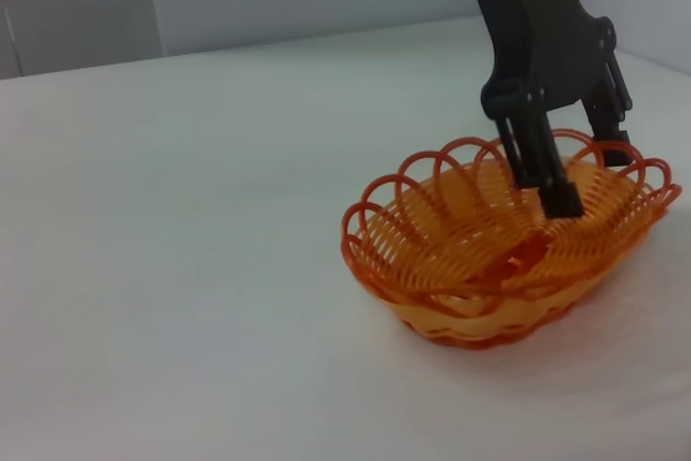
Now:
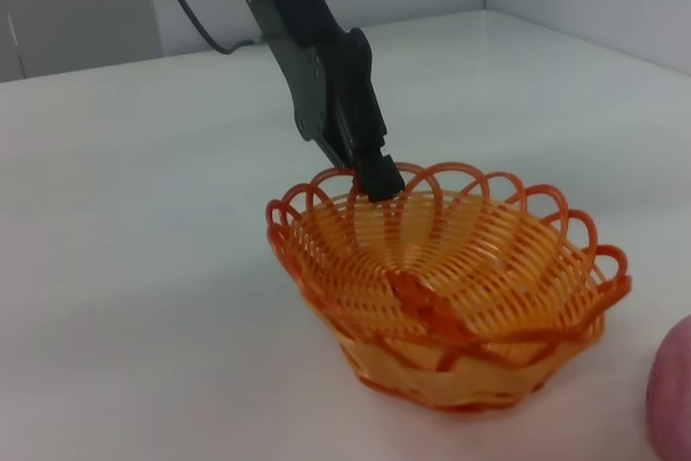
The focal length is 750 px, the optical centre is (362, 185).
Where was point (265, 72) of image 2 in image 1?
[269, 75]
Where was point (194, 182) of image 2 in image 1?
[185, 196]
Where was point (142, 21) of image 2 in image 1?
[144, 19]
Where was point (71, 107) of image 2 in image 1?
[60, 109]
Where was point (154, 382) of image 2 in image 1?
[122, 439]
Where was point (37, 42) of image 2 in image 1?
[36, 39]
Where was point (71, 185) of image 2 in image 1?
[51, 197]
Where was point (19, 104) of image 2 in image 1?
[6, 105]
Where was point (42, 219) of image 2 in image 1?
[15, 235]
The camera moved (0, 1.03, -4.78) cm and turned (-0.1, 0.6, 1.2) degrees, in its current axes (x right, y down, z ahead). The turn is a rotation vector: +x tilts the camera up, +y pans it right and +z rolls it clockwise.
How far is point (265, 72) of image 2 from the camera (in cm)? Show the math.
Same point in image 1: (269, 75)
Lens distortion: small
With the camera's turn undone = (269, 75) rotated by (0.1, -0.6, -1.2) degrees = (259, 76)
Shift in x = 259 - 265 = -6 px, too small to triangulate
Depth by eye ≈ 75.9 cm
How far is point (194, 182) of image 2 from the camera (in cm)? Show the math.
Same point in image 1: (185, 196)
Lens distortion: small
With the camera's turn undone = (185, 196) rotated by (0.1, -0.6, -1.2) degrees = (177, 199)
Shift in x = 177 - 194 = -17 px
Pixels from centre = 177 - 362 = -185 px
Depth = (focal length * move right - pixels from centre * move ahead) / shift = (750 * 0 - (-185) * (-4.78)) / (-17) = (0 - 884.3) / (-17) = -884.3 / (-17) = 52.0 cm
